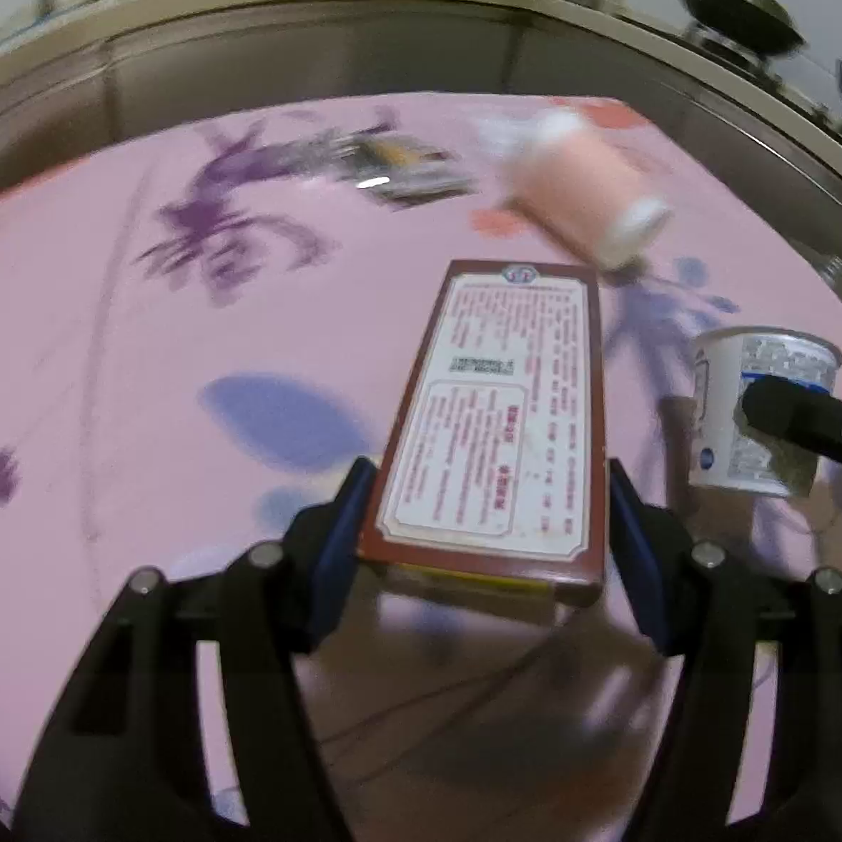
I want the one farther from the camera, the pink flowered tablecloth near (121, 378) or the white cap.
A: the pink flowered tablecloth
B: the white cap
B
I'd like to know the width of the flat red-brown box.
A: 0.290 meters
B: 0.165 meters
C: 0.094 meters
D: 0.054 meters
D
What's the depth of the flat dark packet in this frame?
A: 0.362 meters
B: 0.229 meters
B
